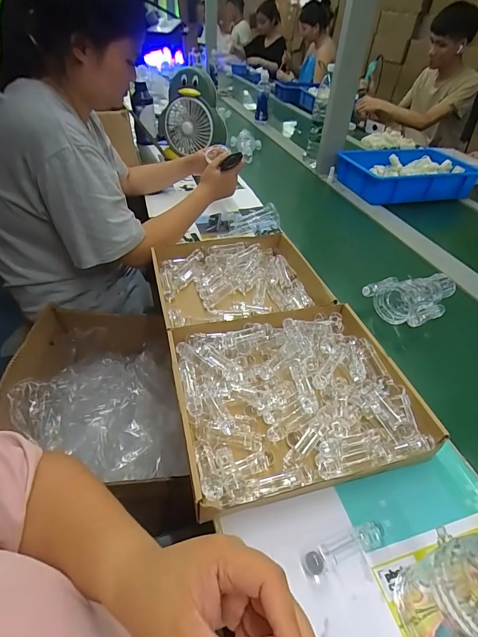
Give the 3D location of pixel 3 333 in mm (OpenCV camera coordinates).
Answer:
(-1113, 71, 1648)

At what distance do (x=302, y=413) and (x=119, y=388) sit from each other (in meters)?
0.420

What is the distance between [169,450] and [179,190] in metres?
0.794

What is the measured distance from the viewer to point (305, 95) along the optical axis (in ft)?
7.817

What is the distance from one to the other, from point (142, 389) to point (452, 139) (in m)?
2.277

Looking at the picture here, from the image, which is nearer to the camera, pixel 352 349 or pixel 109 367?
pixel 352 349

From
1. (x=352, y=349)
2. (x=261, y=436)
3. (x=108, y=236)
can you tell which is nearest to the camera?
(x=261, y=436)

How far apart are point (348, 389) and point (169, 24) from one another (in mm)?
829

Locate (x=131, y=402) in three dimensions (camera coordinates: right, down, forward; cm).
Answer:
(-22.5, 17.7, 73.2)

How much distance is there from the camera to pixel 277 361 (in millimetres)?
560

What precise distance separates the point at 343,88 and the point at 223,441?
119.9cm

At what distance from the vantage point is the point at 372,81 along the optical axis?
200.9 cm

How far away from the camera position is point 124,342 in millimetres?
843

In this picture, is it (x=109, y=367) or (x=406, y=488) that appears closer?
(x=406, y=488)

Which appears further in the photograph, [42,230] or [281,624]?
[42,230]

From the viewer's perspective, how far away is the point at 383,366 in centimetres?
52.3

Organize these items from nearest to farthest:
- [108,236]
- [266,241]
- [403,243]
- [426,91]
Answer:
[108,236] → [266,241] → [403,243] → [426,91]

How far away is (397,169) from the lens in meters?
1.254

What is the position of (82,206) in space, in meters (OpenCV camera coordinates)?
(-0.302, -0.216, 0.674)

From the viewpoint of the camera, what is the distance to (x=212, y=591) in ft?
0.661

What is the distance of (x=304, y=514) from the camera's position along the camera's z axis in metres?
0.407

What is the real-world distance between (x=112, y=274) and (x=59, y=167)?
0.316m

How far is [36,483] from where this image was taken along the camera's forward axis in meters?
0.329
